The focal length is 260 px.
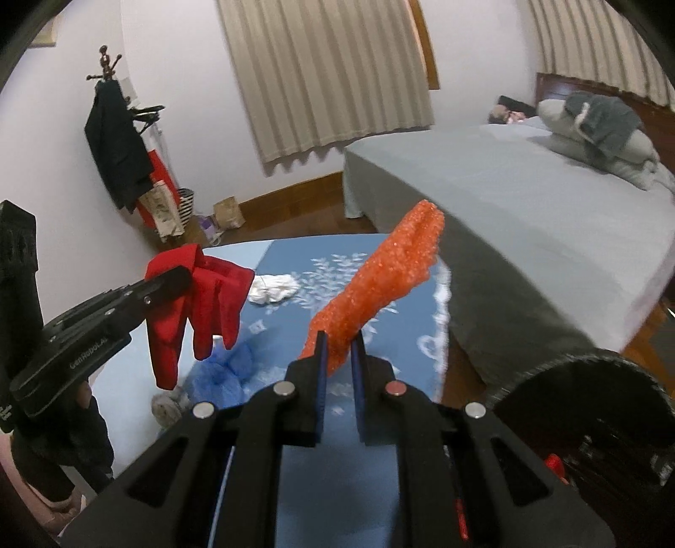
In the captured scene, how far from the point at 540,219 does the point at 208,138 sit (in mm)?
2219

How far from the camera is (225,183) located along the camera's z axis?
6.463ft

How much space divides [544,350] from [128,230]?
6.515 feet

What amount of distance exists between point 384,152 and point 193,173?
5.342 ft

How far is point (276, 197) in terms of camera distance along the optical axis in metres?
2.12

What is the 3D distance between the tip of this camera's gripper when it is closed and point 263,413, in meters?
0.07

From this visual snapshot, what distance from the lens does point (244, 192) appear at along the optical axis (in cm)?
205.9

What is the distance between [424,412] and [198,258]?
18.5 centimetres

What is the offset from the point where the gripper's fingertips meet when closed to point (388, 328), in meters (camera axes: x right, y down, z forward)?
(0.058, 0.026, 0.176)

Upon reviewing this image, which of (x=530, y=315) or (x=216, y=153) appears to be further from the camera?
(x=216, y=153)

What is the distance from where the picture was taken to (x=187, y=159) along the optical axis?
1.74m

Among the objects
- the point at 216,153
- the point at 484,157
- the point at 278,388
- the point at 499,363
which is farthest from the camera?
the point at 216,153

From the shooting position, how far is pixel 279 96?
1.60 meters

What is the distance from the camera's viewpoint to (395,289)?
100mm

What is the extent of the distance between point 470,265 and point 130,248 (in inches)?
69.99

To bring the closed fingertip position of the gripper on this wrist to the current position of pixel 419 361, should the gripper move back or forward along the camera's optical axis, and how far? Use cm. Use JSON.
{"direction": "forward", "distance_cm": 13.3}

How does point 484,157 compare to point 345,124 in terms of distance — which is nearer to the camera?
point 484,157

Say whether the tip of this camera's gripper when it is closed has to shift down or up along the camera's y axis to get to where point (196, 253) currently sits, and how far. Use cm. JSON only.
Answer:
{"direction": "up", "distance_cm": 5.5}

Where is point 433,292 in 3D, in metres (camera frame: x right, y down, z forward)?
(0.131, 0.022, 0.346)

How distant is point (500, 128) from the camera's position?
1.41 metres

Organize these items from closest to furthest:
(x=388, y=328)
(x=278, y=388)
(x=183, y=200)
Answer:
(x=278, y=388) → (x=388, y=328) → (x=183, y=200)

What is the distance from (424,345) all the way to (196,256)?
0.25m

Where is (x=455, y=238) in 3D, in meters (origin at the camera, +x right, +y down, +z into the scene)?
(0.310, -0.101, 0.638)

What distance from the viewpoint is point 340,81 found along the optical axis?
5.364ft

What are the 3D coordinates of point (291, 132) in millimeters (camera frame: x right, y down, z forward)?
(-380, -1145, 1802)

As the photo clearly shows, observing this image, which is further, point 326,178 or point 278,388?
point 326,178

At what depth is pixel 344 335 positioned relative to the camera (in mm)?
113
